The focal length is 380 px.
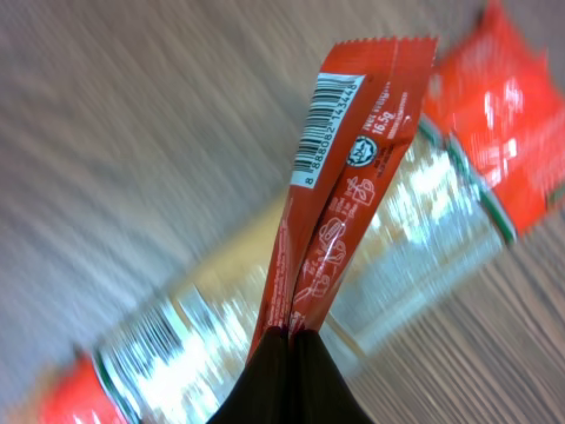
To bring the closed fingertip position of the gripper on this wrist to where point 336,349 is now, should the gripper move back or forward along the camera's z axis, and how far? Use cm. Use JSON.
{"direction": "forward", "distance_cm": 6.6}

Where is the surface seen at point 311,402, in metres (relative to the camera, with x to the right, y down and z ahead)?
(0.005, 0.030, 0.061)

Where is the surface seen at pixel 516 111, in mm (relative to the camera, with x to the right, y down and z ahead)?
(91, -39, 145)

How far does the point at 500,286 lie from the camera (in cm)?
18.5

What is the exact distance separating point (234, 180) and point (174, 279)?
60 mm

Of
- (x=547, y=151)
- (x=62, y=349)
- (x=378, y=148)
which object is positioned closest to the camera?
(x=378, y=148)

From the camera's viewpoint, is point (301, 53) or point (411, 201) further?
point (301, 53)

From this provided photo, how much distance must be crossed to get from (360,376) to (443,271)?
0.250 ft

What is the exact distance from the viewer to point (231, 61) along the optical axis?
0.618 feet

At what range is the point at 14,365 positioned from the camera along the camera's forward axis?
0.689 feet

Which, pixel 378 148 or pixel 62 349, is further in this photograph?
pixel 62 349

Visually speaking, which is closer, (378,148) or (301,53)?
(378,148)

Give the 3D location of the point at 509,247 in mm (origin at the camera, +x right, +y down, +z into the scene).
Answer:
(112, 18, 184)

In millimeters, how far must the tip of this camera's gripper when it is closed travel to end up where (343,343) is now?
72

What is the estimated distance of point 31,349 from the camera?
0.209 metres

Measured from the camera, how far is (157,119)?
0.194m

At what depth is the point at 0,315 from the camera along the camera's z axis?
0.209 metres

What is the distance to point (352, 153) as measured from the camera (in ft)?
0.304

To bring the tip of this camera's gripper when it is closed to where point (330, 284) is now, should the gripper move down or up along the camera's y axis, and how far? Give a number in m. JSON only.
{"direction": "up", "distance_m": 0.017}

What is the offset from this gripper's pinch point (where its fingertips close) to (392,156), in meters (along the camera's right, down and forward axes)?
(0.023, -0.048, -0.004)

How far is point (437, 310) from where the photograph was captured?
0.618 feet

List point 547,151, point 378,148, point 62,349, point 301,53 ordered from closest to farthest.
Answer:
point 378,148
point 547,151
point 301,53
point 62,349

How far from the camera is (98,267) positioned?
20.2 cm

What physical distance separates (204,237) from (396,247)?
96mm

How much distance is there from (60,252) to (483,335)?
8.71 inches

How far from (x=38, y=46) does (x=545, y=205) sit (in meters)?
0.250

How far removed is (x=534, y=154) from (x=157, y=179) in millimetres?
170
